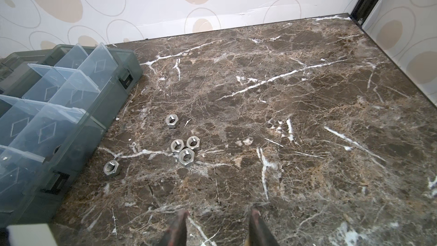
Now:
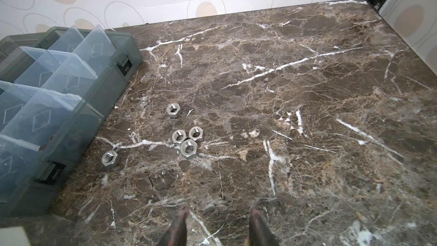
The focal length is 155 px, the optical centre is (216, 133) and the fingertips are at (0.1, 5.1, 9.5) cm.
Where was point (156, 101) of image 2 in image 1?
[155, 113]
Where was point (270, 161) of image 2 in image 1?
[263, 167]
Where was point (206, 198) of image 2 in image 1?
[203, 204]
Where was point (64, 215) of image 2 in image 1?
[67, 223]
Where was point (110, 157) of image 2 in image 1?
[112, 166]
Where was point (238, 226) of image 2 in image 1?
[233, 229]
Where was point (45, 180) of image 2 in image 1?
[50, 190]
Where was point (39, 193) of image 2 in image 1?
[45, 202]
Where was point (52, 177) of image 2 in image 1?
[57, 187]
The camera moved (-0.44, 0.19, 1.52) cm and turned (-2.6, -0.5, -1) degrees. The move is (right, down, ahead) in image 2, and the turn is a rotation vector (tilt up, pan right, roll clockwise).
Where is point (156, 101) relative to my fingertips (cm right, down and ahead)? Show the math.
Match in image 1: (155, 113)
Lens distortion: small
With the camera's turn undone = (155, 113) rotated by (2.6, 0.5, 1) degrees = (157, 105)
Shift in y = 105 - 101 = 4 px, too small to triangulate
Depth ≈ 27.5 cm
Right of the camera ≈ -10.8 cm
Down from the camera ≈ -5.2 cm
Offset = (right, down, depth) - fingertips = (-10.8, -5.2, 27.5) - (0.1, 5.1, 9.5) = (-10.9, -10.3, 18.0) cm
If I closed now, would that point be between the fingertips? no
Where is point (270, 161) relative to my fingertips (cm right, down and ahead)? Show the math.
Match in image 1: (263, 167)
Lens distortion: small
With the camera's turn undone = (263, 167) rotated by (2.6, 0.5, 1) degrees = (264, 161)
Shift in x = 264 - 270 = -6 px, too small to triangulate
Depth ≈ 21.1 cm
Right of the camera ≈ 7.3 cm
Down from the camera ≈ 3.6 cm
Offset = (right, down, depth) - fingertips = (7.3, 3.6, 21.1) - (0.1, 5.1, 9.5) = (7.2, -1.5, 11.6) cm
If I closed now, would that point be between the fingertips? no
